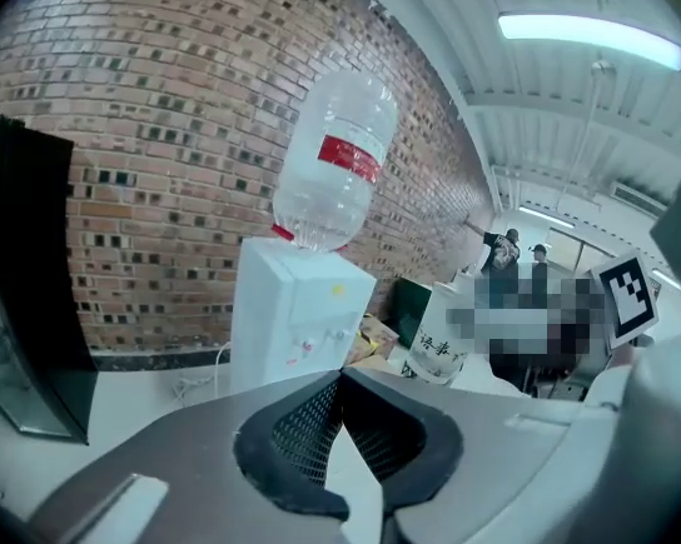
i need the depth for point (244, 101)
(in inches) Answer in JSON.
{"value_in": 21}
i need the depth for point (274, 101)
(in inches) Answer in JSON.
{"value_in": 23}
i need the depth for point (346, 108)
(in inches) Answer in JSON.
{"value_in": 12}
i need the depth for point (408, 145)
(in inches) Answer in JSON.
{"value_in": 45}
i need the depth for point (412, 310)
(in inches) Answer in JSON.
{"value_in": 63}
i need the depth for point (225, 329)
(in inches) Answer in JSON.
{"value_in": 35}
